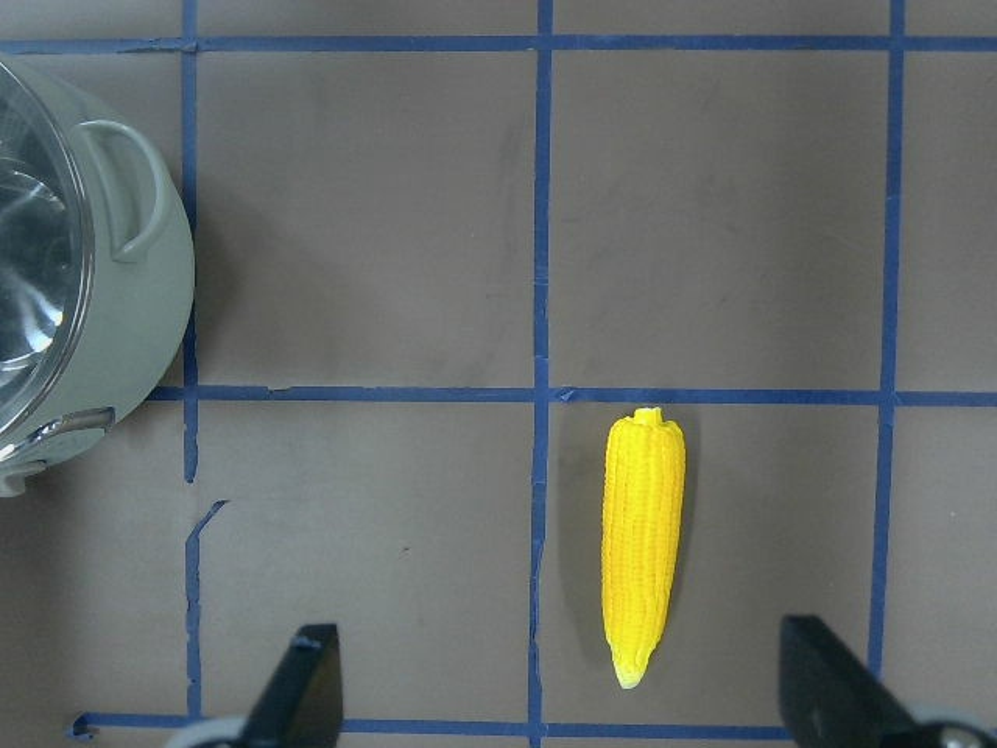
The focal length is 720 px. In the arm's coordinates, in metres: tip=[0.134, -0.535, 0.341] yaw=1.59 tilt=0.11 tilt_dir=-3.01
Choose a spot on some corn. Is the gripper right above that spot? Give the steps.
Corn: at (645, 448)
Where the gripper would land: (530, 464)
Error right in the picture ≈ 0.072 m
Error up in the picture ≈ 0.015 m
Picture right, in the arm's axes = (cos(yaw), sin(yaw)) = (cos(1.59), sin(1.59)) = (-0.019, 1.000)
Picture up, in the arm's axes = (-sin(yaw), cos(yaw)) = (-1.000, -0.019)
Move = error right × picture right + error up × picture up = 0.072 × (-0.019, 1.000) + 0.015 × (-1.000, -0.019) = (-0.016, 0.072) m
Goal = tip + move = (0.134, -0.535) + (-0.016, 0.072) = (0.118, -0.463) m
Length of the move = √((-0.016)² + 0.072²) = 0.074 m
Lined up (within 0.02 m)? 0.074 ≥ 0.02, so no
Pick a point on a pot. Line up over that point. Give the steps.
Pot: at (95, 232)
Where the gripper would land: (530, 464)
Error right in the picture ≈ -0.219 m
Error up in the picture ≈ 0.138 m
Picture right, in the arm's axes = (cos(yaw), sin(yaw)) = (cos(1.59), sin(1.59)) = (-0.019, 1.000)
Picture up, in the arm's axes = (-sin(yaw), cos(yaw)) = (-1.000, -0.019)
Move = error right × picture right + error up × picture up = -0.219 × (-0.019, 1.000) + 0.138 × (-1.000, -0.019) = (-0.134, -0.222) m
Goal = tip + move = (0.134, -0.535) + (-0.134, -0.222) = (0.000, -0.757) m
Length of the move = √((-0.134)² + (-0.222)²) = 0.259 m
Lined up to begin with (within 0.02 m)? 0.259 ≥ 0.02, so no
